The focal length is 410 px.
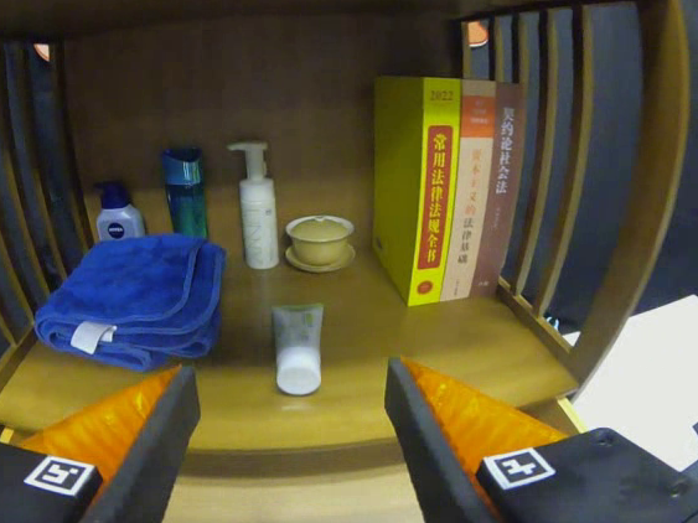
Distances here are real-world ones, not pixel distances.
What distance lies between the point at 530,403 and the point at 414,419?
0.851 feet

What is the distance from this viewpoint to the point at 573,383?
32.6cm

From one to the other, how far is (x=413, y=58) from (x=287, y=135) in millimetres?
215

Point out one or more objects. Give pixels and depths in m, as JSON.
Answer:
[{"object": "white pump bottle", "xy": [258, 206], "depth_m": 0.498}, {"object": "folded blue towel", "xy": [134, 298], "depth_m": 0.344}, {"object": "saucer", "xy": [318, 268], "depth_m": 0.514}, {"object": "small white tube", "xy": [298, 348], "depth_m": 0.342}, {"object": "teal bottle", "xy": [185, 190], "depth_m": 0.467}, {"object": "small blue-capped bottle", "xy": [117, 213], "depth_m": 0.462}]

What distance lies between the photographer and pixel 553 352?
1.207 feet

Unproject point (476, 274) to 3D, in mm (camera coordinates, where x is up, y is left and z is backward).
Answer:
(-20, -150, -461)

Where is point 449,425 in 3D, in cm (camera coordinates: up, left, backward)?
(-5.6, -3.1, -10.8)

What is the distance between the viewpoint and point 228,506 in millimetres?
310

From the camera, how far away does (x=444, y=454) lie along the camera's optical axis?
3.61 inches

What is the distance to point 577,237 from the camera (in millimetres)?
1137

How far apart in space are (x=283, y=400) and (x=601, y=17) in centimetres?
131.7

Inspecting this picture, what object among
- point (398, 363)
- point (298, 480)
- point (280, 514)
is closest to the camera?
point (398, 363)

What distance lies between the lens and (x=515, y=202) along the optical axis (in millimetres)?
426

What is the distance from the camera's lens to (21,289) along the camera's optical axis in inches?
13.17

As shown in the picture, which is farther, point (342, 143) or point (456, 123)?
point (342, 143)

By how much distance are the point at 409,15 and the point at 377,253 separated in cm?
38.4

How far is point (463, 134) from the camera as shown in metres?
0.374

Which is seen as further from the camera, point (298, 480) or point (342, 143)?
point (342, 143)
